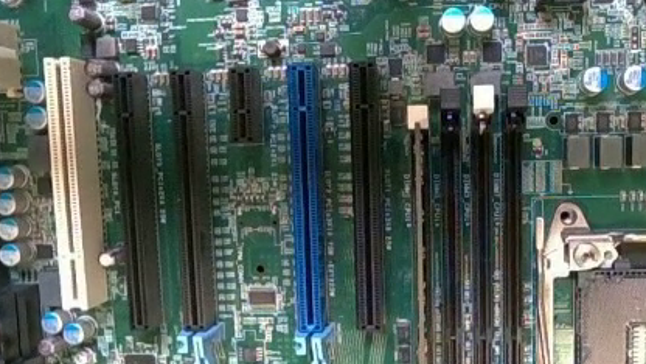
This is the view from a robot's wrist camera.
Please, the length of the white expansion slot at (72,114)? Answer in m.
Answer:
approx. 0.084 m
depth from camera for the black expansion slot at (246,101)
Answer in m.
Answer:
approx. 0.202 m
